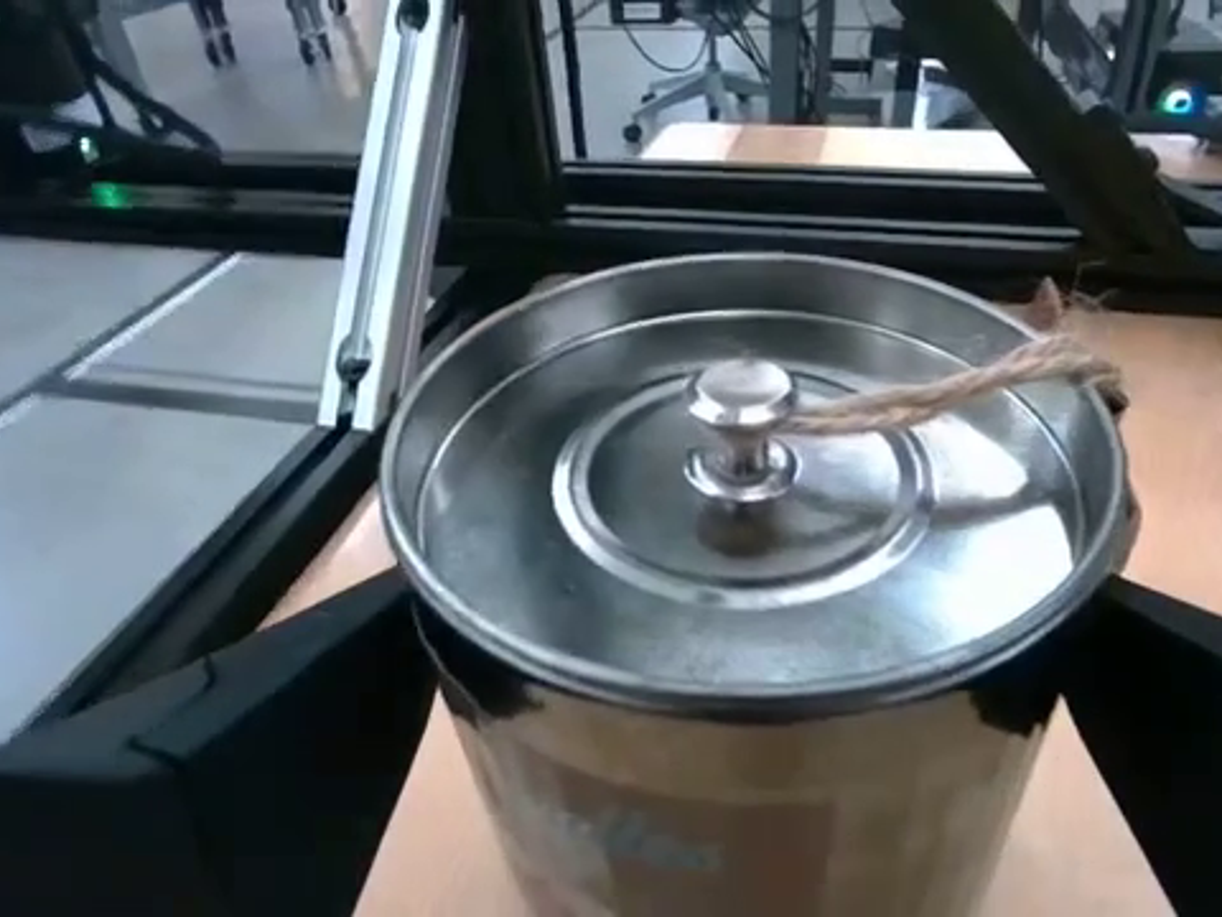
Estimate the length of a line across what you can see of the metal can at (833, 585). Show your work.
Real span: about 6.5 cm
Opposite edges: (418, 585), (1095, 585)
Apparent span = 1095 - 418 = 677 px
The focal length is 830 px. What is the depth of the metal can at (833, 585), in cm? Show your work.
Distance = focal length * real span / apparent span = 830 * 6.5 / 677 = 8.0 cm
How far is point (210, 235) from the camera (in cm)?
35.2
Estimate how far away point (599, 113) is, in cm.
315.2
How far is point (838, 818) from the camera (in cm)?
7.6
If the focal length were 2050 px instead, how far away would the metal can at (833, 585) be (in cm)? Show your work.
Distance = focal length * real span / apparent span = 2050 * 6.5 / 677 = 19.7 cm
